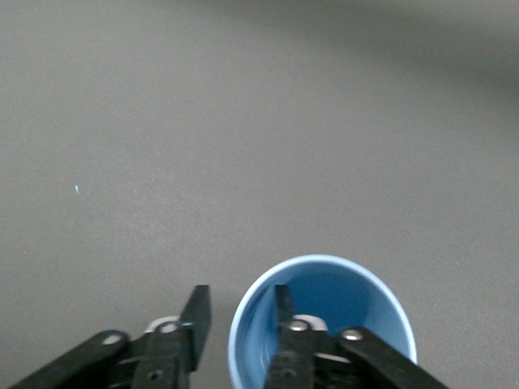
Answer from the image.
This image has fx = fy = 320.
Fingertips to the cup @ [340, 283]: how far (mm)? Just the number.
65
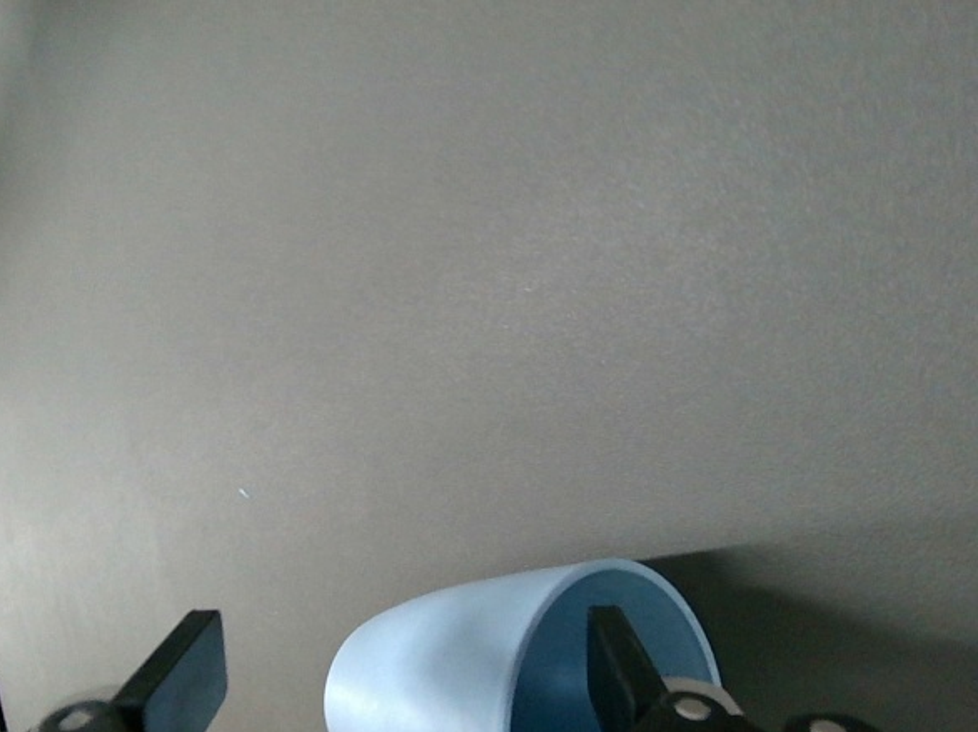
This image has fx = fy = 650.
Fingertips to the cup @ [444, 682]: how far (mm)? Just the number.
17
